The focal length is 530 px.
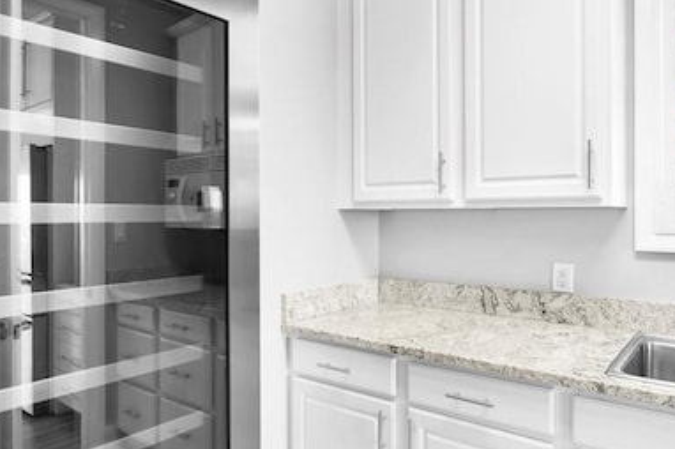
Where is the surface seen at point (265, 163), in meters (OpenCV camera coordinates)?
(-0.26, -0.23, 2.04)

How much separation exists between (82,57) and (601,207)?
1.66m

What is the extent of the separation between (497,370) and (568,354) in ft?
0.86

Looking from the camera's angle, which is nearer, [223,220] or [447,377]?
[223,220]

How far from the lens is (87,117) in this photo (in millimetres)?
853

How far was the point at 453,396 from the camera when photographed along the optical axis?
5.26 ft

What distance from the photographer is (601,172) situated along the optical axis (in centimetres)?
166

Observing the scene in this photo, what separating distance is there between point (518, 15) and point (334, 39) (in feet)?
2.76

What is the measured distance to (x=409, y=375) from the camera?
1.72 metres

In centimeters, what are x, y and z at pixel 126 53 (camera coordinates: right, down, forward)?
(-33, -27, 89)

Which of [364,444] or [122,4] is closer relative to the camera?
[122,4]

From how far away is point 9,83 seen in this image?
0.77m

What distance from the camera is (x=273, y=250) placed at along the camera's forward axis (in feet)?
6.77

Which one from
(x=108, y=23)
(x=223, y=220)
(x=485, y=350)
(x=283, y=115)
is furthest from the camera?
(x=283, y=115)

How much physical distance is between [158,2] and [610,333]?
5.73 feet

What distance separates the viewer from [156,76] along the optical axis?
93 centimetres

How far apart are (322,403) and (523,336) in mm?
771

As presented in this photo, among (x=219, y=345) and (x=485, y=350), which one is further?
(x=485, y=350)

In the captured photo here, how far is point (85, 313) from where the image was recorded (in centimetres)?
86

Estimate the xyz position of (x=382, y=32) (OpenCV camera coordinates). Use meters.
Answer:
(0.19, -0.79, 2.20)

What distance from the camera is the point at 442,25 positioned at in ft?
6.60

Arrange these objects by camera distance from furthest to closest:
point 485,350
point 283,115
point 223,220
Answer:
point 283,115
point 485,350
point 223,220

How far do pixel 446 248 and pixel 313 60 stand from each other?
3.25 ft
